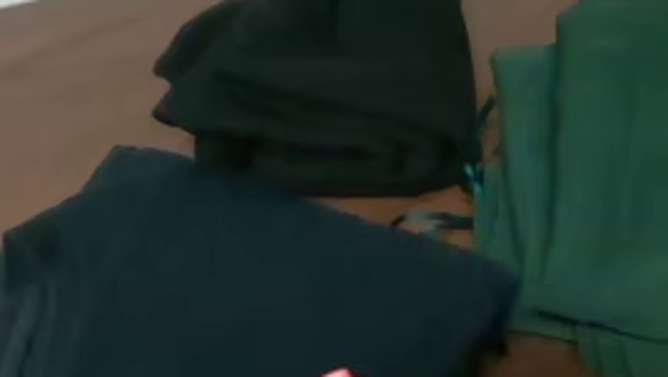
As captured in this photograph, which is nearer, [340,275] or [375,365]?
[375,365]

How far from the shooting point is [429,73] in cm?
35.6

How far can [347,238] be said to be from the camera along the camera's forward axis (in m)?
0.303

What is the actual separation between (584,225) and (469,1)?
0.256m

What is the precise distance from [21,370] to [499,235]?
18.1 cm

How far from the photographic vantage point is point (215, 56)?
371mm

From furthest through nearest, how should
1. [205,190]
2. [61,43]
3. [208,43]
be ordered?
[61,43]
[208,43]
[205,190]

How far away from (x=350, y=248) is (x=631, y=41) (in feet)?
0.416

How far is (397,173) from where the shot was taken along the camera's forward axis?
1.140 feet

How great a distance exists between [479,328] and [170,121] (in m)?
0.167

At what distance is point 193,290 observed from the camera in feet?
0.990

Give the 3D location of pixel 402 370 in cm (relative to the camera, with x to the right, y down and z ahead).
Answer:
(2.2, 5.7, 26.4)

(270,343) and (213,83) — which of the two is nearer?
(270,343)

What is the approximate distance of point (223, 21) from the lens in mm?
423

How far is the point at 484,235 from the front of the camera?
307 mm

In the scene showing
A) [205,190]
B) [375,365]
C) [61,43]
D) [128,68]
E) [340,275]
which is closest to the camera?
[375,365]

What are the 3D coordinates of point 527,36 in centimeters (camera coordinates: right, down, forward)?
(11.0, -8.6, 45.2)

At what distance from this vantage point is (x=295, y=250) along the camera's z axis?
11.92 inches

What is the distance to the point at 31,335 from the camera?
31.2 centimetres

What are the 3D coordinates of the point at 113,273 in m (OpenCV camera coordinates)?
(-0.085, 0.032, 0.318)

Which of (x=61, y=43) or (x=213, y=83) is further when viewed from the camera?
(x=61, y=43)

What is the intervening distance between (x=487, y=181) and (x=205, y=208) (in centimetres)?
11.2
